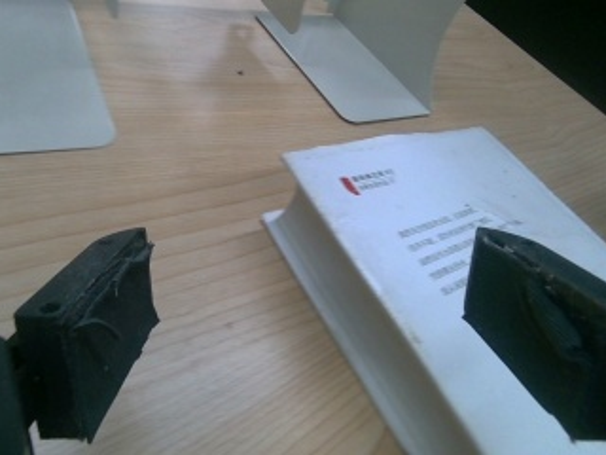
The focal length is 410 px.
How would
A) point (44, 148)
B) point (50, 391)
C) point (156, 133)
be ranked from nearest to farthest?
point (50, 391)
point (44, 148)
point (156, 133)

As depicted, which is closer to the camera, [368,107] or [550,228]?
[550,228]

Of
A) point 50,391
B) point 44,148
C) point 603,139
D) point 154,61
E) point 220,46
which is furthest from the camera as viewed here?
point 603,139

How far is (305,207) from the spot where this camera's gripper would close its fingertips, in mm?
62

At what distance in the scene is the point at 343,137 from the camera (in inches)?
10.28

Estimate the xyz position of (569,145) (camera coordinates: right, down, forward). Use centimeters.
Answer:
(23.1, -7.2, 37.9)

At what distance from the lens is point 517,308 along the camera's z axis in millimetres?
83

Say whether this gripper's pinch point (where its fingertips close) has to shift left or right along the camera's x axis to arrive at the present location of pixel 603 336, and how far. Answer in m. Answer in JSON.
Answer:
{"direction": "right", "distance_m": 0.046}

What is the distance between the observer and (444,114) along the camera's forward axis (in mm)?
328

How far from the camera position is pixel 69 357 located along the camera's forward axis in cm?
6.0

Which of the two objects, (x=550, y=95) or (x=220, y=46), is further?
(x=550, y=95)

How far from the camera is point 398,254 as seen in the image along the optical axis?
15.4cm

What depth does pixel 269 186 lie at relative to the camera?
21.1 centimetres

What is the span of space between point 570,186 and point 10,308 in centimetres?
36.6

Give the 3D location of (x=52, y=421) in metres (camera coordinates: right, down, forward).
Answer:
(-0.041, 0.032, 0.063)

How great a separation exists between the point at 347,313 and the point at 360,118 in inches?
5.98

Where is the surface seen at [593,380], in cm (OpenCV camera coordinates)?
(4.5, 2.4, 6.7)

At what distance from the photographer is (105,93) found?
207 mm

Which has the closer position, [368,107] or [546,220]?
[546,220]

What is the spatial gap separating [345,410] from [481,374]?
50 millimetres

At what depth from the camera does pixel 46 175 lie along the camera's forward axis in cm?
16.5

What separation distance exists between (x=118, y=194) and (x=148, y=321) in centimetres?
10.5

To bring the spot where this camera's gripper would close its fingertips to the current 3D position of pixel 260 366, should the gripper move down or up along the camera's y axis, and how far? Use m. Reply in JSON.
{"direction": "down", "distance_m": 0.045}

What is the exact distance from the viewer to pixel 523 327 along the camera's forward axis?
82 mm

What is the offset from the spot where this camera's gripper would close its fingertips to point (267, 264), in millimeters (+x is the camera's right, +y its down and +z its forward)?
(-15, 9, 68)

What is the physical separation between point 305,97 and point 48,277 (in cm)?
19.2
